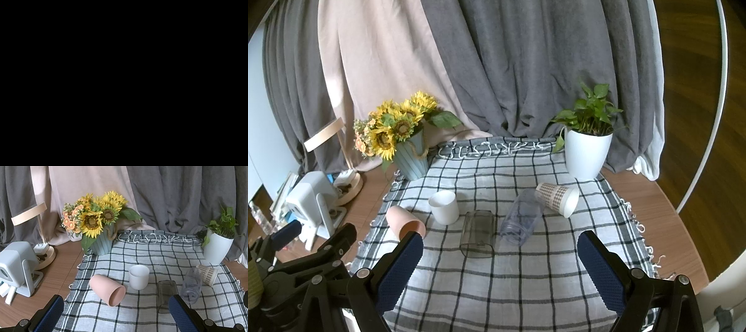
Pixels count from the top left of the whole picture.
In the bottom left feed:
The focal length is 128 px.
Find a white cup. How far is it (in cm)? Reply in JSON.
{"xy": [138, 277], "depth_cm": 37.9}
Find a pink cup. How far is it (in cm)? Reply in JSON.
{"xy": [107, 289], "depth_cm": 35.1}
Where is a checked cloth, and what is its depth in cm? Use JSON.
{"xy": [128, 326], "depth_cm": 32.1}
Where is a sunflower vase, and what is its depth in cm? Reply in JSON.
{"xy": [101, 240], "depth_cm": 52.9}
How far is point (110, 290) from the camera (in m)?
0.344
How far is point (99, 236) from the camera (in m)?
0.508
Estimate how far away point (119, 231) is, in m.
0.660
